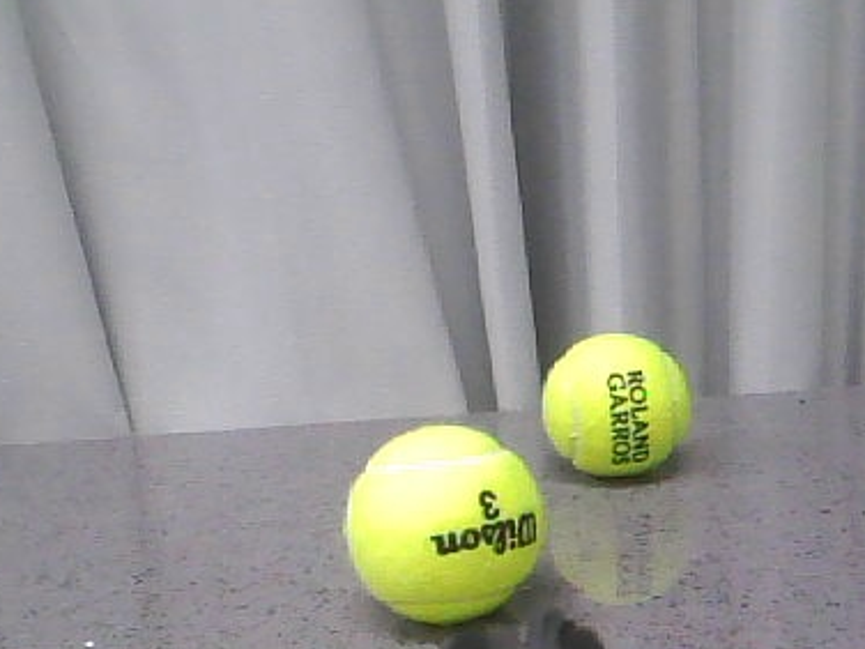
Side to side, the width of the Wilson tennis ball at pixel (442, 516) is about 66 mm.
